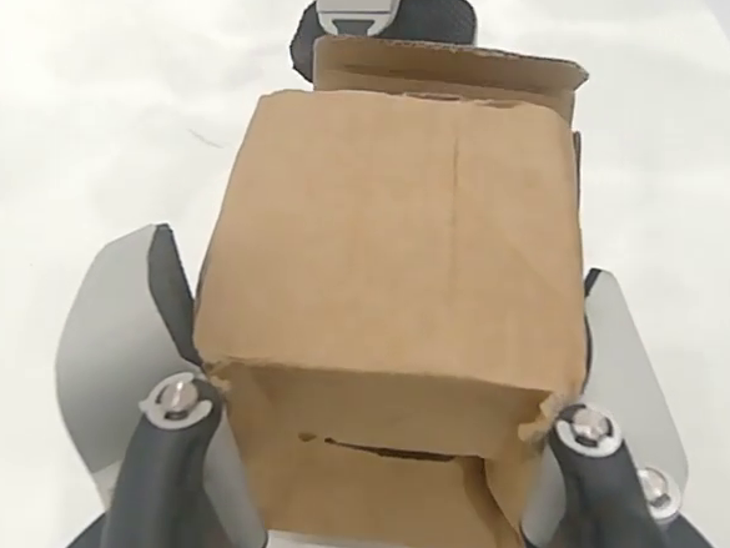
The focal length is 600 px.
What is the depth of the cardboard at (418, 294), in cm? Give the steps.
Physical size ~ 6.6 cm
Edges: (203, 272), (583, 312)
Size in pixels = sqrt((583 - 203)**2 + (312 - 272)**2) = 382 px
Depth = focal length * physical size / size in pixels = 600 * 6.6 / 382 = 10.4 cm
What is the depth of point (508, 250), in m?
0.107
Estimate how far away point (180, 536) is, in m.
0.075
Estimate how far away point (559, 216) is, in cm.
11.2
